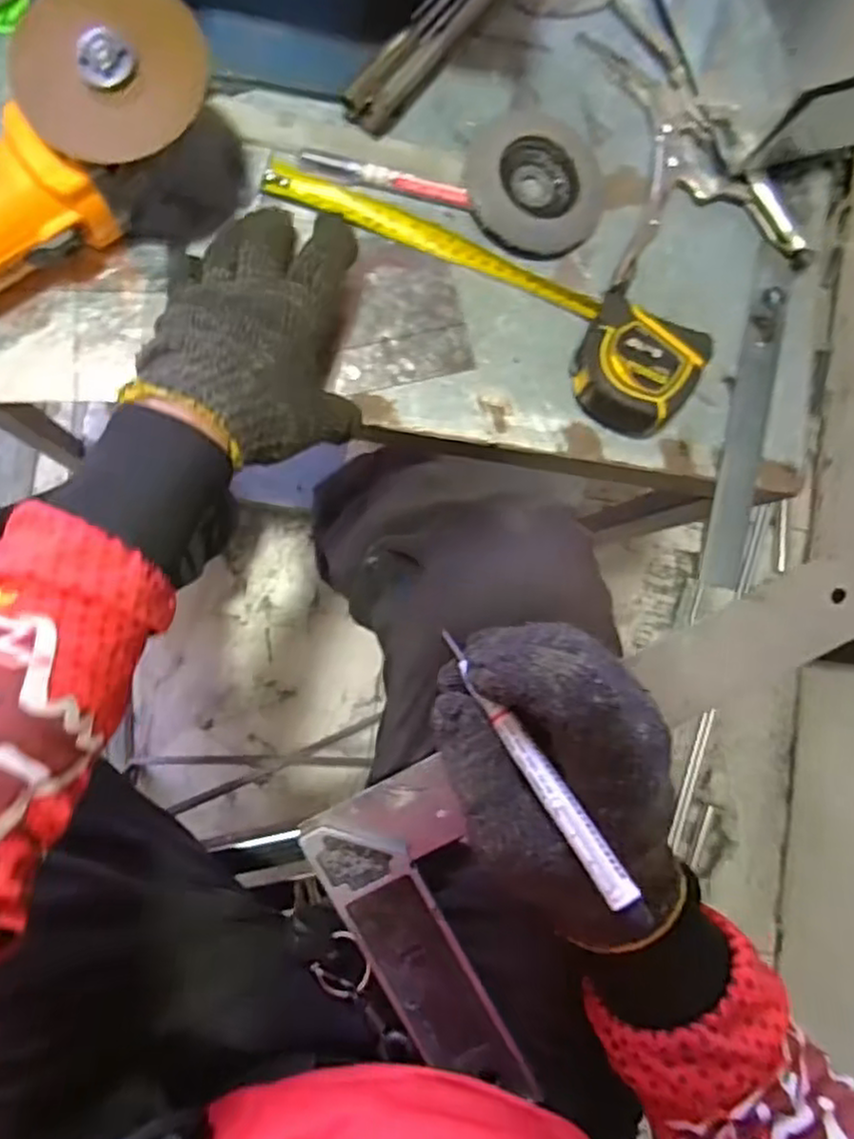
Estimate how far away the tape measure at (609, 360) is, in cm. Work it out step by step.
Endpoints: (259, 187), (699, 383)
True span ≈ 30.1 cm
Span in the image = √((699 − 259)² + (383 − 187)²) = 482 px
Focal length ≈ 700 px
Distance from the camera = focal length × true span ÷ span in the image = 700 × 30.1 ÷ 482 = 43.7 cm
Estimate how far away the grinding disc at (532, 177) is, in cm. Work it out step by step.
Endpoints: (532, 113), (532, 259)
True span ≈ 9.5 cm
Span in the image = 259 − 113 = 146 px
Distance from the camera = focal length × true span ÷ span in the image = 700 × 9.5 ÷ 146 = 45.5 cm
